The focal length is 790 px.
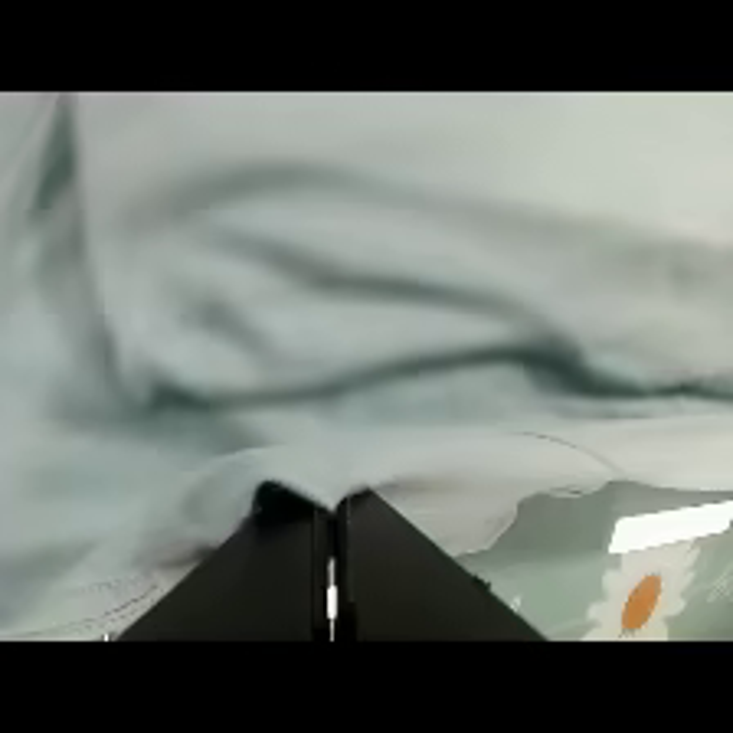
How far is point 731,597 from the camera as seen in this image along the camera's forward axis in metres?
0.57

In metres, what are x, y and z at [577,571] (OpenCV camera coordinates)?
(0.129, 0.105, 0.430)

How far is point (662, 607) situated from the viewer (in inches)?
20.01

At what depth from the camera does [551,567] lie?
1.350 feet

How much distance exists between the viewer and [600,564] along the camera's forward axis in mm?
443

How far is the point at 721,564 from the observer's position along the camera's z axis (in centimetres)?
54.4

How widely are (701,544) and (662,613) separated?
0.171 feet

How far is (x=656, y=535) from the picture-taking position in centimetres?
47.1

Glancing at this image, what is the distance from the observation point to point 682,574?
0.51m

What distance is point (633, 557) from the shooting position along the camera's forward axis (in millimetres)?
464

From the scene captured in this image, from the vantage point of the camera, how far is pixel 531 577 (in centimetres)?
40.3

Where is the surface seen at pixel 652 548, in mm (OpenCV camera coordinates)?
(188, 102, 475)

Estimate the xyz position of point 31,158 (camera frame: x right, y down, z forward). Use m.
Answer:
(-0.079, -0.056, 0.200)
